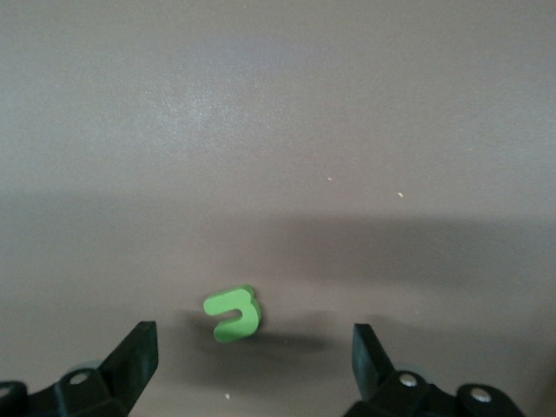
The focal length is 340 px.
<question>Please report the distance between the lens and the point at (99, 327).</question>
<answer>~6.9in</answer>
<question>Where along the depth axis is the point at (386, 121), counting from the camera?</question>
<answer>~6.1in</answer>
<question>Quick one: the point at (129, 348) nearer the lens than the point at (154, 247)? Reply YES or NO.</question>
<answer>YES</answer>
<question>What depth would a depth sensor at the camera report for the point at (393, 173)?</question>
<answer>~6.2in</answer>
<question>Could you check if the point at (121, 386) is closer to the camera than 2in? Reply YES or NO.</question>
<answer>NO</answer>
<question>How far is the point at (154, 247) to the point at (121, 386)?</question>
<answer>~2.7in</answer>
